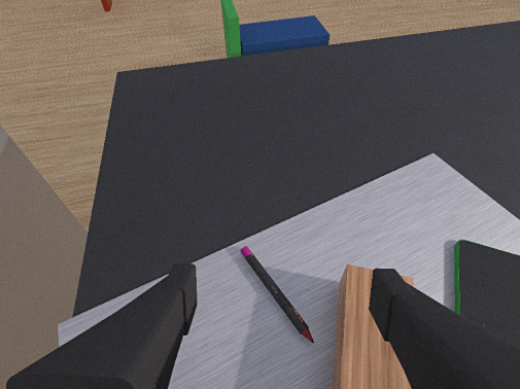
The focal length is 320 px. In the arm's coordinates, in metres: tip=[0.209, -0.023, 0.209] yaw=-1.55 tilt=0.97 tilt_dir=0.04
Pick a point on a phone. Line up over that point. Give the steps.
Phone: at (500, 295)
Where the gripper would land, going straight down: (274, 380)
Gap right in the image: about 0.233 m
Gap up in the image: about 0.077 m
Image right, in the arm's axes = (cos(yaw), sin(yaw)) = (cos(-1.55), sin(-1.55)) = (0.021, -1.000)
Image up, in the arm's axes = (-sin(yaw), cos(yaw)) = (1.000, 0.021)
Move = gap right * image right + gap up * image up = 0.233 * (0.021, -1.000) + 0.077 * (1.000, 0.021) = (0.082, -0.231) m
Target = tip + move = (0.209, -0.023) + (0.082, -0.231) = (0.291, -0.254) m
Length of the move = sqrt(0.082^2 + (-0.231)^2) = 0.245 m
Lined up to begin with (within 0.02 m)? 0.245 >= 0.02, so no
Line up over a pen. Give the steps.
Pen: at (277, 293)
Where the gripper would land, going straight down: (274, 380)
Gap right in the image: about 0.005 m
Gap up in the image: about 0.074 m
Image right, in the arm's axes = (cos(yaw), sin(yaw)) = (cos(-1.55), sin(-1.55)) = (0.021, -1.000)
Image up, in the arm's axes = (-sin(yaw), cos(yaw)) = (1.000, 0.021)
Move = gap right * image right + gap up * image up = 0.005 * (0.021, -1.000) + 0.074 * (1.000, 0.021) = (0.074, -0.003) m
Target = tip + move = (0.209, -0.023) + (0.074, -0.003) = (0.283, -0.026) m
Length of the move = sqrt(0.074^2 + (-0.003)^2) = 0.074 m
Lined up to begin with (within 0.02 m)? 0.074 >= 0.02, so no
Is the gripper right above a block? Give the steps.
Block: at (366, 355)
Where the gripper would land, going straight down: (274, 380)
Gap right in the image: about 0.075 m
Gap up in the image: about 0.012 m
Image right, in the arm's axes = (cos(yaw), sin(yaw)) = (cos(-1.55), sin(-1.55)) = (0.021, -1.000)
Image up, in the arm's axes = (-sin(yaw), cos(yaw)) = (1.000, 0.021)
Move = gap right * image right + gap up * image up = 0.075 * (0.021, -1.000) + 0.012 * (1.000, 0.021) = (0.014, -0.075) m
Target = tip + move = (0.209, -0.023) + (0.014, -0.075) = (0.223, -0.098) m
Length of the move = sqrt(0.014^2 + (-0.075)^2) = 0.076 m
Lined up (within 0.02 m)? 0.076 >= 0.02, so no
